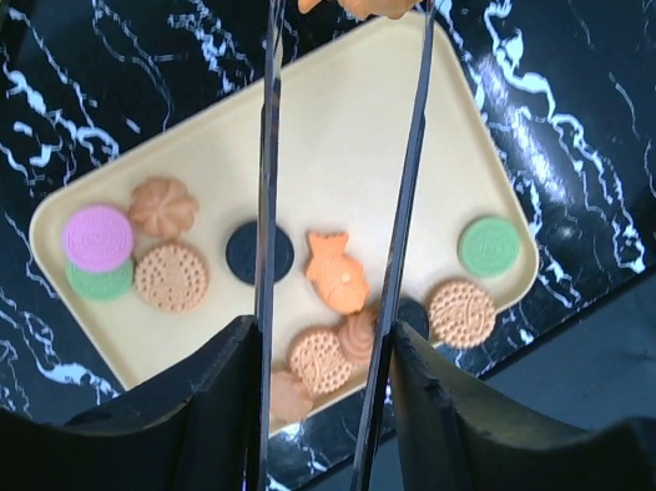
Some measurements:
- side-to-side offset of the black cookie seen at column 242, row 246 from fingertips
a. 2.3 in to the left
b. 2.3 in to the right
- a
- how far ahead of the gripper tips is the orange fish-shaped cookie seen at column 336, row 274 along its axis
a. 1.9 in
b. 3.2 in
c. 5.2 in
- c
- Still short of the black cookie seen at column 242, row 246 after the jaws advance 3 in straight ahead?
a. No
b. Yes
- b
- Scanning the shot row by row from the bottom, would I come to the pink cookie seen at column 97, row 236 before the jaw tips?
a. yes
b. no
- b
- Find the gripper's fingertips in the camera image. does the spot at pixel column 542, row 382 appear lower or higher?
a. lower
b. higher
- a
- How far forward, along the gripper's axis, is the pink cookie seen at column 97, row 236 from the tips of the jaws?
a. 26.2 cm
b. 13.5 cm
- b
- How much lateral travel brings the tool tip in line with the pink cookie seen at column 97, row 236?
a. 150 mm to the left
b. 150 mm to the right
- a
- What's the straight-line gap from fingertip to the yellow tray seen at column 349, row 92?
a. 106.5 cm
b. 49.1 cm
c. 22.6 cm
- c
